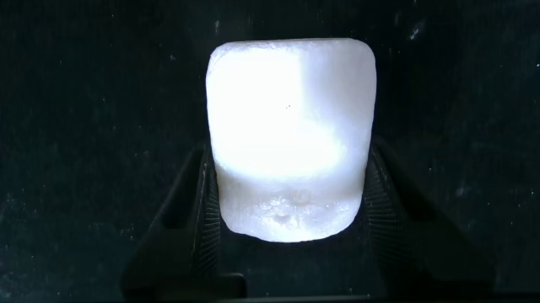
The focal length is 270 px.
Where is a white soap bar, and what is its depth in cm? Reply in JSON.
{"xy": [291, 87], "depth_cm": 9.3}
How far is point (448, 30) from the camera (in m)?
0.105
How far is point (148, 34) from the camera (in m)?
0.101
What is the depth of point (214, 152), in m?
0.109
